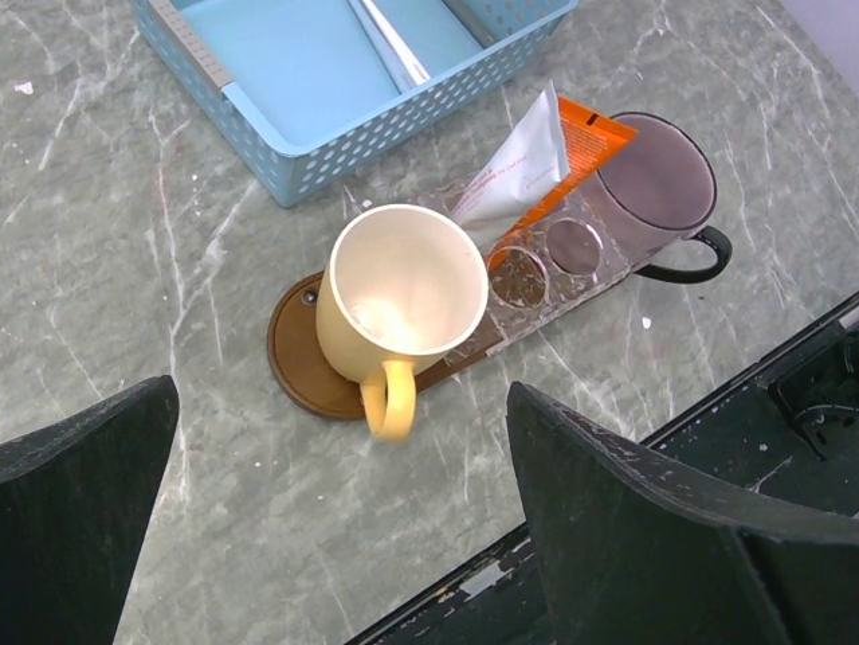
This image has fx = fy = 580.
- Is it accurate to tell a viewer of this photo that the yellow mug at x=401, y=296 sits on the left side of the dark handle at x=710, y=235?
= yes
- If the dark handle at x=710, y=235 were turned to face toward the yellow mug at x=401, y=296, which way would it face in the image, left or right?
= left
